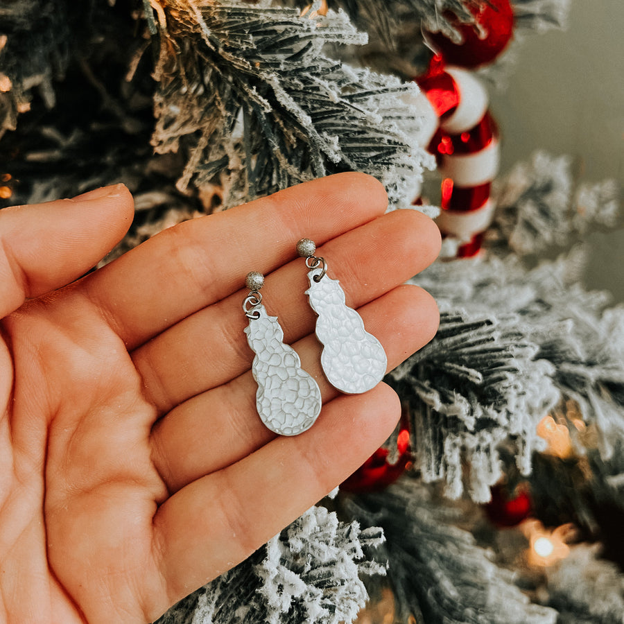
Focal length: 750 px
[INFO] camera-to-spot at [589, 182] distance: 36.4 cm
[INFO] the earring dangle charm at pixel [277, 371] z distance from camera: 21.7 cm
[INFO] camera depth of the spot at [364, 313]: 22.2 cm
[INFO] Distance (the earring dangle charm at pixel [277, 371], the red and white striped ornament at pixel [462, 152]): 12.9 cm
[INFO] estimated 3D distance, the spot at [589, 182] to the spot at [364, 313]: 19.5 cm
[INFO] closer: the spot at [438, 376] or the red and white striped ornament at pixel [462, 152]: the spot at [438, 376]
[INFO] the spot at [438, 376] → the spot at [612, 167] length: 20.1 cm
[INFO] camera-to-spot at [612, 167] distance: 36.9 cm
